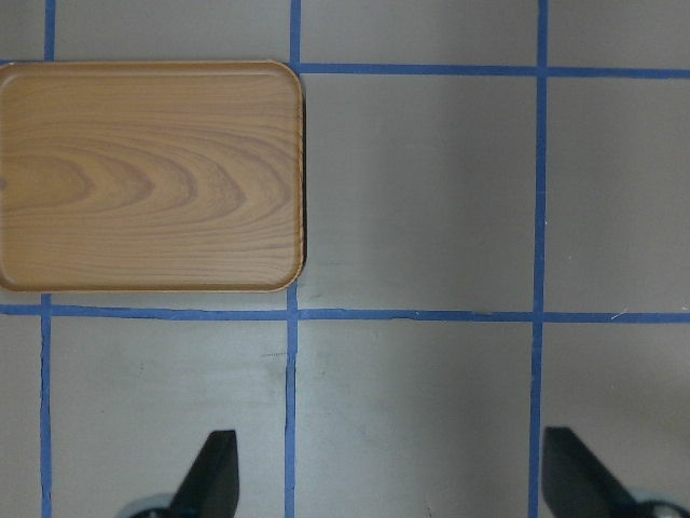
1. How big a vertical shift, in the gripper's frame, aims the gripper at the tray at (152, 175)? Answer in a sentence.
In the end effector frame, the vertical misalignment between the approach axis and the tray at (152, 175) is 10.6 cm up.
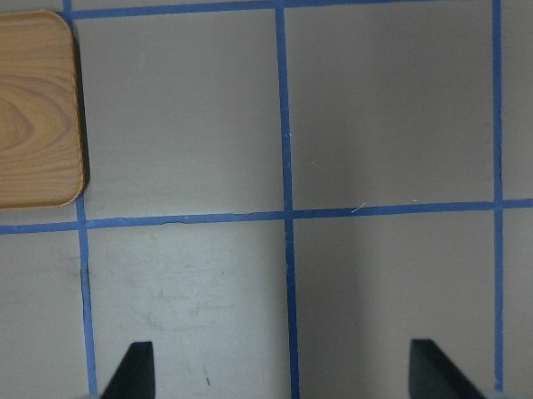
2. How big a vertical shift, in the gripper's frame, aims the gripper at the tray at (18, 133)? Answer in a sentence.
In the end effector frame, the vertical misalignment between the approach axis and the tray at (18, 133) is 10.0 cm up.
